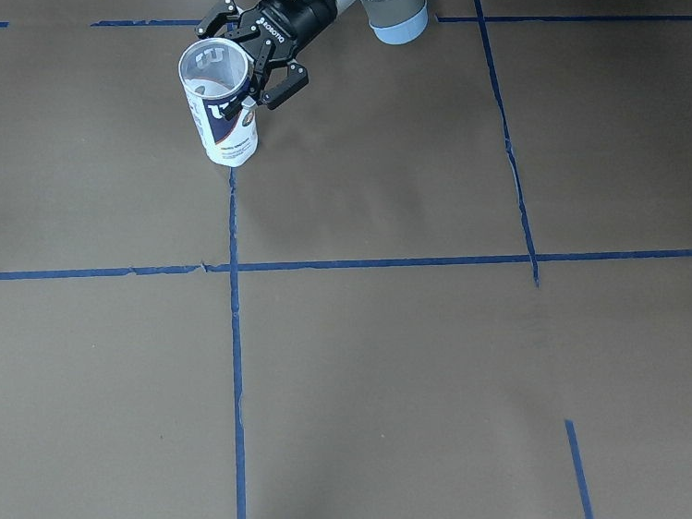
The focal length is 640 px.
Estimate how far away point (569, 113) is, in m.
0.959
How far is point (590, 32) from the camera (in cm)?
101.9
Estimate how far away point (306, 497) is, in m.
0.726
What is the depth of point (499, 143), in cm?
92.9
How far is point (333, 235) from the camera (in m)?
0.854
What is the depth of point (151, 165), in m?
0.889
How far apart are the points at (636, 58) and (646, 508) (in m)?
0.653
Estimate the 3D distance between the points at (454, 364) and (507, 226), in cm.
20.9
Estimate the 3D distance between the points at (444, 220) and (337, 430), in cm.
31.6
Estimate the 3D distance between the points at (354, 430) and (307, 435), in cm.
5.7
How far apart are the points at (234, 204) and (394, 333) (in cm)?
27.1
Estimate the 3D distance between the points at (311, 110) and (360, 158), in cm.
10.2
